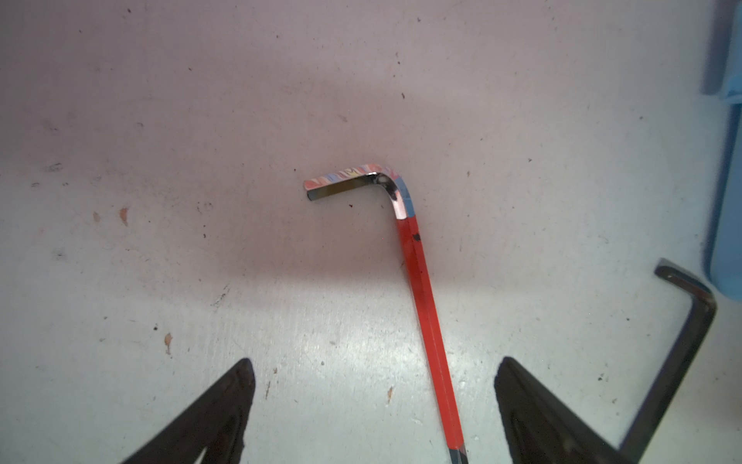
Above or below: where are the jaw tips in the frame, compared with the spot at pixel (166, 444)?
In the frame, the jaw tips are above the spot at pixel (166, 444).
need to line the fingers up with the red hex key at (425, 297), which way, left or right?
Going by the photo, right.
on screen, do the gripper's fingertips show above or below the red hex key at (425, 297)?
In the image, the gripper's fingertips are below the red hex key at (425, 297).
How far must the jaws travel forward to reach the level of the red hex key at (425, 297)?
The red hex key at (425, 297): 46 mm.
